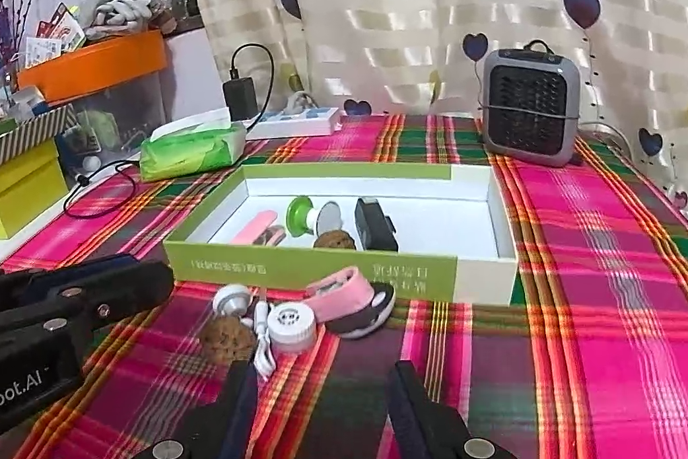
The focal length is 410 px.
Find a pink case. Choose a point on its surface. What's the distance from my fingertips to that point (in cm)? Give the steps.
Where the fingertips would meet: pixel (323, 381), depth ≈ 12.9 cm
Pink case: pixel (344, 293), depth ≈ 22.6 cm
Forward = object depth − fingertip depth = 22.6 − 12.9 = 9.7 cm
Right of the fingertips ≈ 1.3 cm
Down from the fingertips ≈ -2.3 cm
Straight-line distance = √(forward² + right² + down²) = √(9.7² + 1.3² + (-2.3)²) = 10.1 cm
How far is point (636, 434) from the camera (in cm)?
14.8
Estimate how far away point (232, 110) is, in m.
0.612
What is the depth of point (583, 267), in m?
0.259
